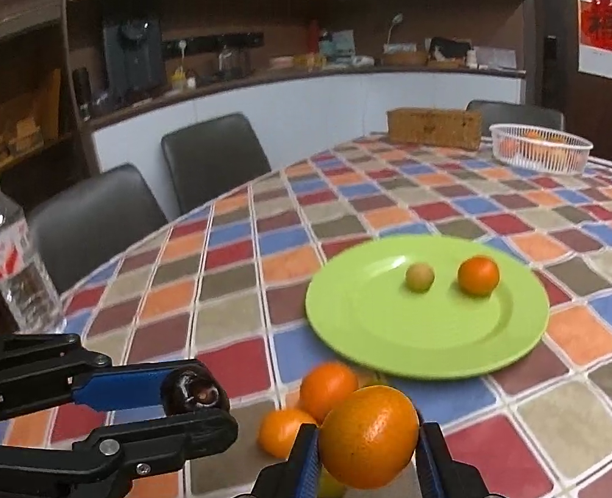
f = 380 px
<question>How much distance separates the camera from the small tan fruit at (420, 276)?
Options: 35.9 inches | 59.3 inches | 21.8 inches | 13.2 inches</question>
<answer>13.2 inches</answer>
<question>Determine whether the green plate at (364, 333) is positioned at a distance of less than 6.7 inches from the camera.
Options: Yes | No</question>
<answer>No</answer>
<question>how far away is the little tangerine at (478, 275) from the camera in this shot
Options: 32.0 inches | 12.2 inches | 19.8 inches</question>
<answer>12.2 inches</answer>
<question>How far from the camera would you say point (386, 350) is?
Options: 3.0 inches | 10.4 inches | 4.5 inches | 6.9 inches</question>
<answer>10.4 inches</answer>
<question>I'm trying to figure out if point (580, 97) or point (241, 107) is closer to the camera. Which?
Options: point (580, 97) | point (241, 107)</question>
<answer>point (241, 107)</answer>
